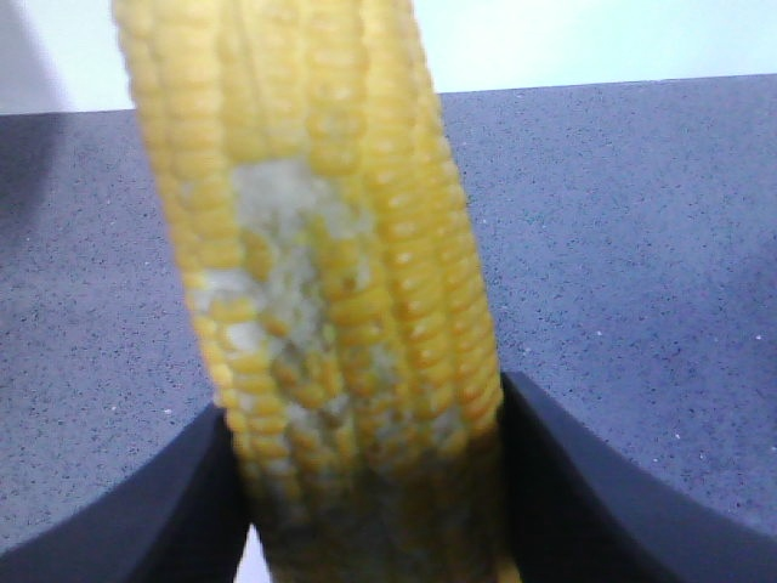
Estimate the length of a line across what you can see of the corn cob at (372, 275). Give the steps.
Real size ~ 4.6 cm
Endpoints: (193, 322), (474, 249)
Size in pixels = sqrt((474 - 193)**2 + (322 - 249)**2) = 290 px
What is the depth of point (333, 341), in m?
0.092
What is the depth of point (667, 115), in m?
0.551
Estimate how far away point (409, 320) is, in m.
0.094
